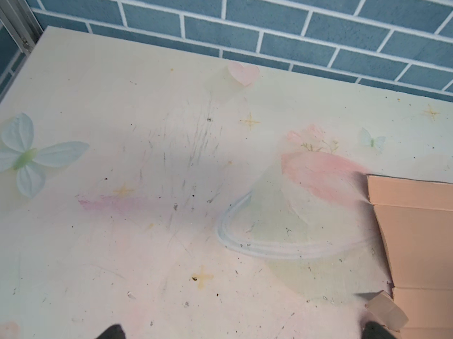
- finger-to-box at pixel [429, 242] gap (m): 0.35
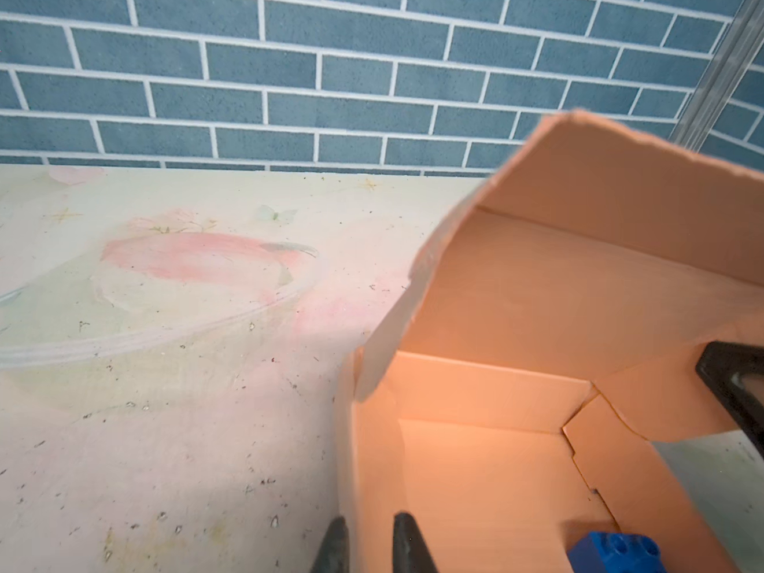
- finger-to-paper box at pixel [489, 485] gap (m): 0.14
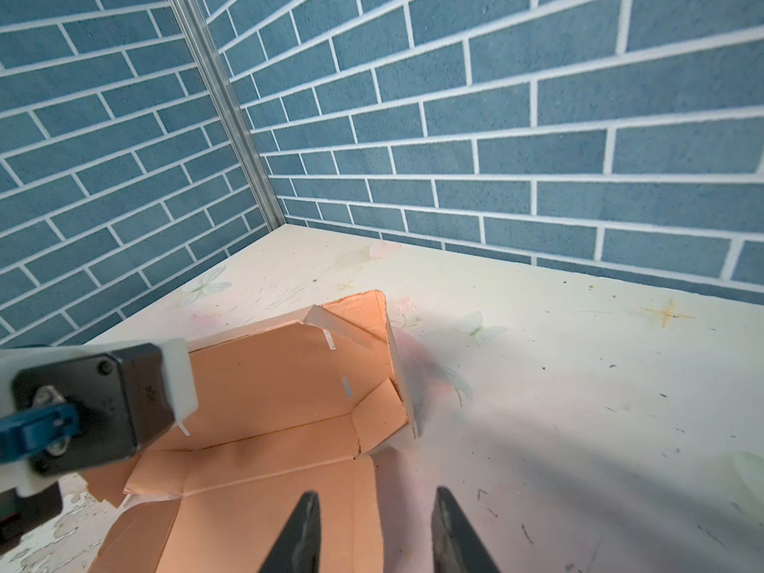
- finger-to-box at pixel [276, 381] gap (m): 0.18
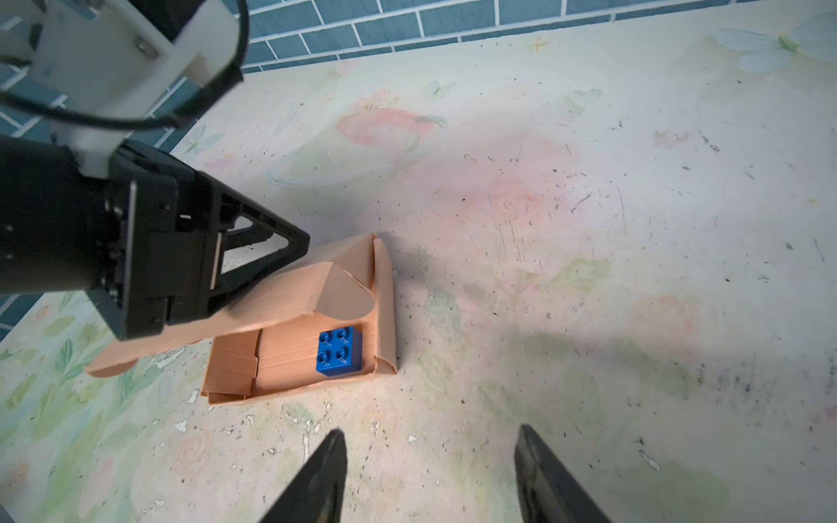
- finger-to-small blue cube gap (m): 0.17
